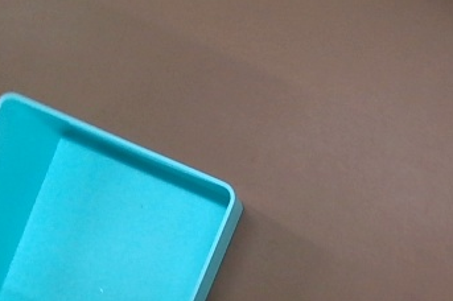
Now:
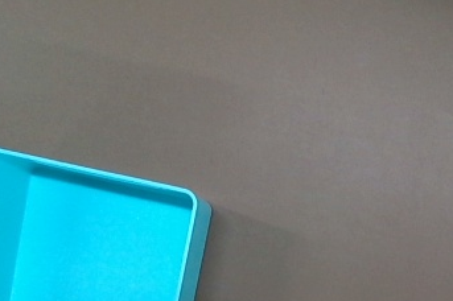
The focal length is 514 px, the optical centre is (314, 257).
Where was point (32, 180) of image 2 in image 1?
[61, 142]
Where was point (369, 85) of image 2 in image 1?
[430, 112]
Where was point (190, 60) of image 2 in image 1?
[251, 51]
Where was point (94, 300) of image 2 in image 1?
[100, 279]
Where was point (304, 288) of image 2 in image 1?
out of view
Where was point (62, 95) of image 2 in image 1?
[111, 62]
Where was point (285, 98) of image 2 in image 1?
[342, 109]
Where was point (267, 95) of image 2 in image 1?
[323, 102]
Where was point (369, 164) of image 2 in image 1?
[415, 193]
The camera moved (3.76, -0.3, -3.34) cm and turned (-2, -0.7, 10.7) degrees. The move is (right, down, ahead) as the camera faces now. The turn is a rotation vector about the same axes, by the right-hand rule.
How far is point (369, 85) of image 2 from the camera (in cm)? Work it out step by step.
Same point in image 1: (430, 112)
Lens distortion: small
Corrected for the turn = (430, 112) rotated by (2, 0.7, -10.7) degrees = (407, 72)
Disparity in x = 407 - 369 = 38 px
Pixels from centre = 407 - 314 = 93 px
Depth = (focal length * move right - pixels from centre * move ahead) / disparity = (514 * 3.76 - 93 * (-3.34)) / 38 = (1932.64 - (-310.62)) / 38 = 2243.26 / 38 = 59.0 cm
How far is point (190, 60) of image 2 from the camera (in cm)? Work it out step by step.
Same point in image 1: (251, 51)
Lens distortion: small
Corrected for the turn = (251, 51) rotated by (2, 0.7, -10.7) degrees = (217, 45)
Disparity in x = 217 - 190 = 27 px
Pixels from centre = 217 - 314 = -97 px
Depth = (focal length * move right - pixels from centre * move ahead) / disparity = (514 * 3.76 - (-97) * (-3.34)) / 27 = (1932.64 - 323.98) / 27 = 1608.66 / 27 = 59.6 cm
